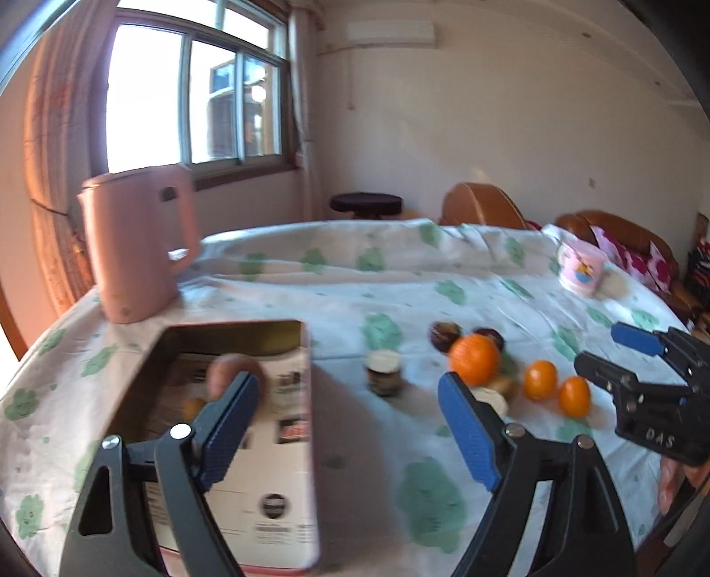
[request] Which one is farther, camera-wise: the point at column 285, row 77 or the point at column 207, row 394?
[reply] point at column 285, row 77
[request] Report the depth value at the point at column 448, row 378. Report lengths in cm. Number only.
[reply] 10.2
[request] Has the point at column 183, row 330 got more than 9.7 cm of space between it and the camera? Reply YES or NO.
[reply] YES.
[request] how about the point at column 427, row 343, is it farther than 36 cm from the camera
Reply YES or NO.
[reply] NO.
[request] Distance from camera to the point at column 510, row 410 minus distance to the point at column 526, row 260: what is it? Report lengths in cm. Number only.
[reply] -24.5
